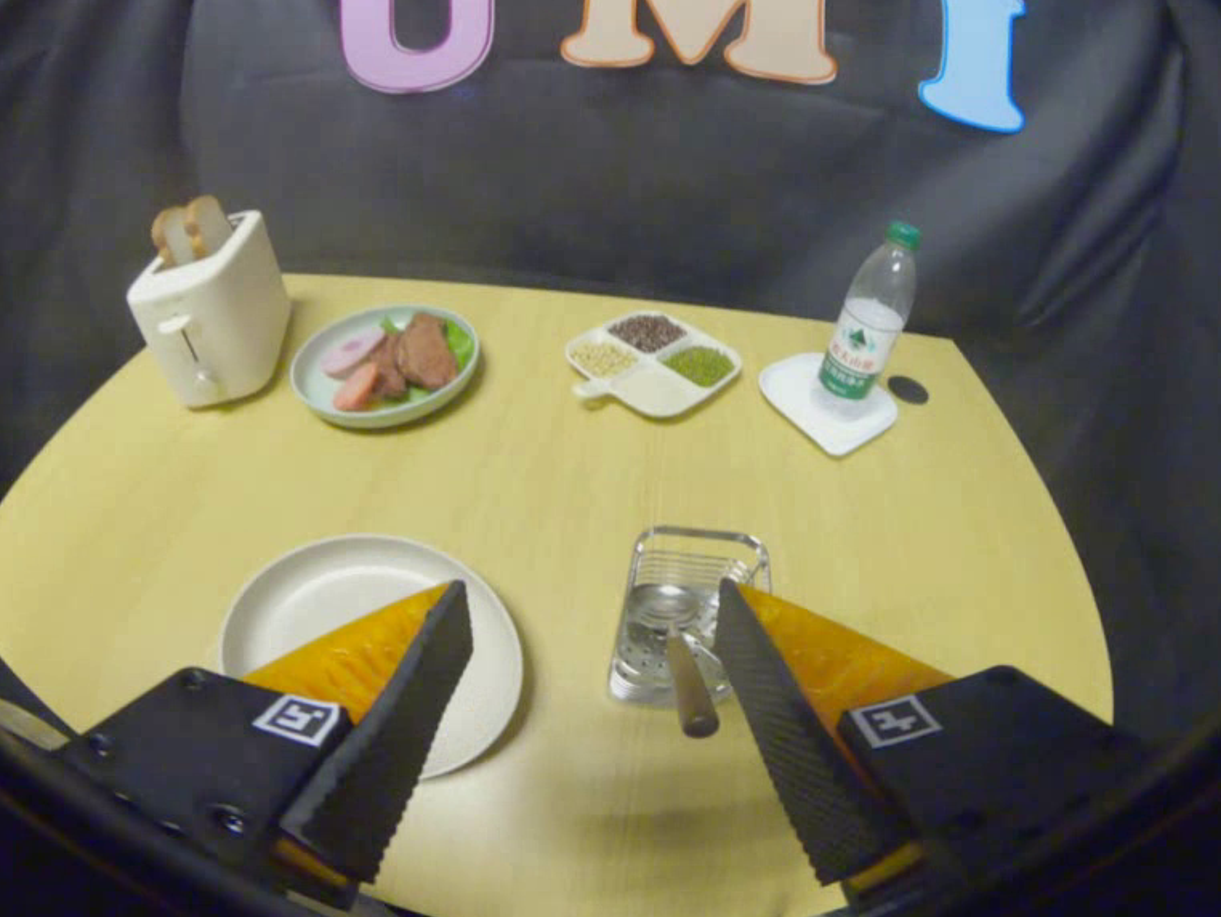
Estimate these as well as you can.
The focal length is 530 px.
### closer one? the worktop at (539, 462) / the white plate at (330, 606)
white plate

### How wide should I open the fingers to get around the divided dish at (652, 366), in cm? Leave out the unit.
17.4

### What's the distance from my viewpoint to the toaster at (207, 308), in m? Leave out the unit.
0.402

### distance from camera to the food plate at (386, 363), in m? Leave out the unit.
0.506

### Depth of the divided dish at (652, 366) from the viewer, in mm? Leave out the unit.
545

